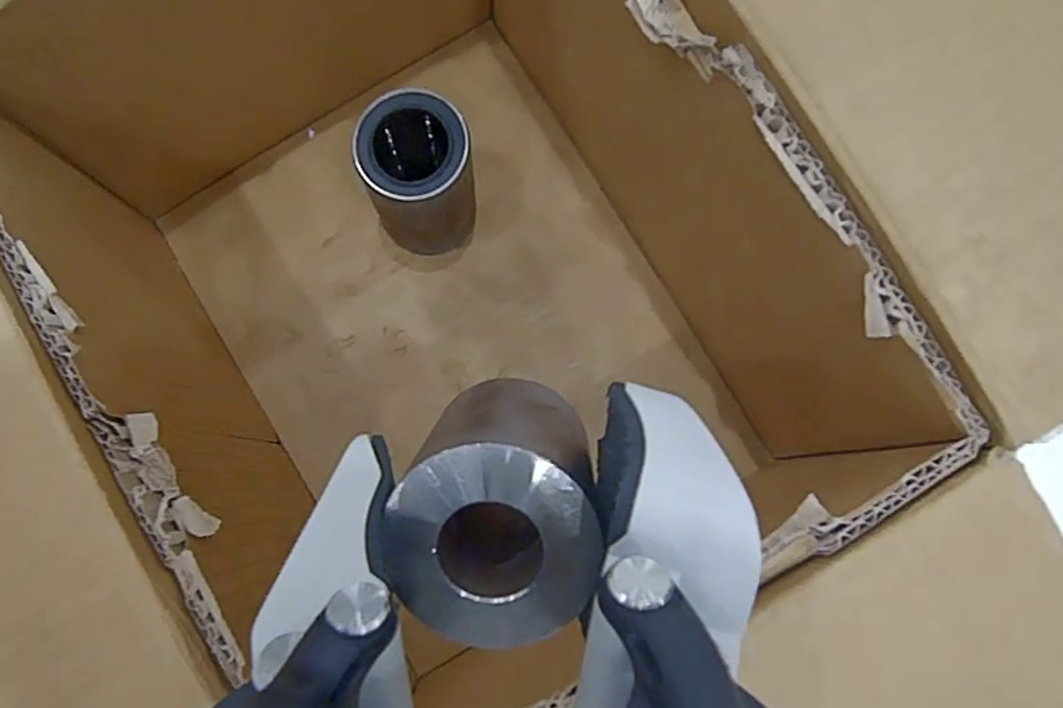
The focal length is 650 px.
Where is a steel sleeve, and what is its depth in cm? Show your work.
Location: (496, 545)
Edges: (385, 513), (595, 513)
Span in the image = 595 − 385 = 210 px
Actual span ≈ 3.2 cm
Distance from the camera = focal length × actual span ÷ span in the image = 650 × 3.2 ÷ 210 = 9.9 cm
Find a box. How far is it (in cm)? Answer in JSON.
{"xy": [863, 52], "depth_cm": 18.0}
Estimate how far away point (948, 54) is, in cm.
17.3
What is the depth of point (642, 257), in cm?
34.2
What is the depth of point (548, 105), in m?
0.348
